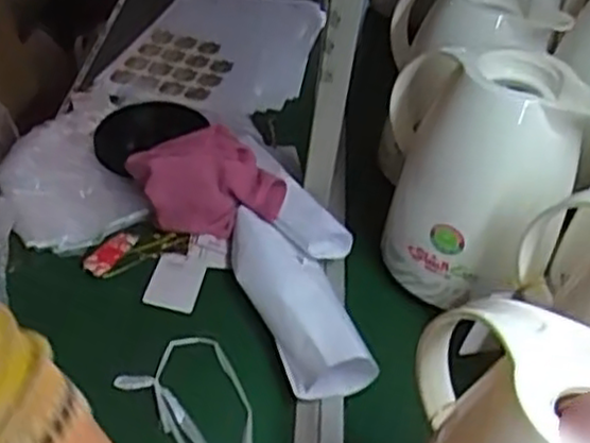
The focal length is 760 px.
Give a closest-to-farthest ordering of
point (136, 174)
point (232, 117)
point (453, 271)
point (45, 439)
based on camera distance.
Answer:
point (45, 439) → point (453, 271) → point (136, 174) → point (232, 117)

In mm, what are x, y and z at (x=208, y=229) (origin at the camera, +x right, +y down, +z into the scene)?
(-92, 9, 800)

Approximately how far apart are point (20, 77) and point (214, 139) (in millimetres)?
418

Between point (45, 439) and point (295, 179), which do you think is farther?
point (295, 179)

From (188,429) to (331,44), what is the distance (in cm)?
37.7

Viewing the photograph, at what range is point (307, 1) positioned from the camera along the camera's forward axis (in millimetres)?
1222

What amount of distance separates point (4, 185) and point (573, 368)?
61.2 cm

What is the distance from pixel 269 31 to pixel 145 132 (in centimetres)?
38.3

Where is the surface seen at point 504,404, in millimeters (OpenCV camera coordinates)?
(116, 102, 447)

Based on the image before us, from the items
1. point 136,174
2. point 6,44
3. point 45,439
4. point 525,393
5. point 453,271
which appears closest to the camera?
point 45,439

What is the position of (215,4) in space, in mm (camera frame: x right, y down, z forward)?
(-129, -354, 1218)

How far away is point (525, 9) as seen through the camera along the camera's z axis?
2.625 ft

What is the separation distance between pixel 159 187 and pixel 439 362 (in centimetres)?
37.5

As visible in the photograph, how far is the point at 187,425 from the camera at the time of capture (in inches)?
24.99

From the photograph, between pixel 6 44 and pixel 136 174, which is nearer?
pixel 136 174

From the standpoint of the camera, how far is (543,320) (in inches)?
18.01

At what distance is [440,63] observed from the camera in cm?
71.9

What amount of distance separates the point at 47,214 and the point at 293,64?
554 millimetres

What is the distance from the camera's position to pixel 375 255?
810 mm

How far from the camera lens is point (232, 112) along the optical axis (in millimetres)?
961

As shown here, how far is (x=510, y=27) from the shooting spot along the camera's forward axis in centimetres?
80.6

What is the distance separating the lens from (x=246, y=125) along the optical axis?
950 millimetres

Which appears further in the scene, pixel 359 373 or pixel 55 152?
pixel 55 152
